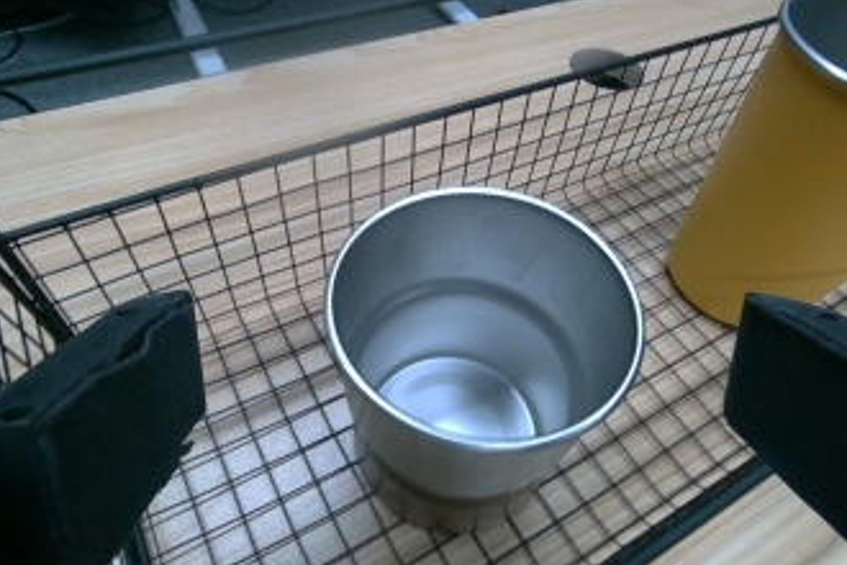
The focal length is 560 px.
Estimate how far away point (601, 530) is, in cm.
18.8
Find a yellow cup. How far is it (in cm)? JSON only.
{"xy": [827, 183], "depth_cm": 17.3}
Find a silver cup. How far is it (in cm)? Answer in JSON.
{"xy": [486, 319], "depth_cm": 20.2}
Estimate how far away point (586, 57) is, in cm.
37.2
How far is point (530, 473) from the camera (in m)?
0.134
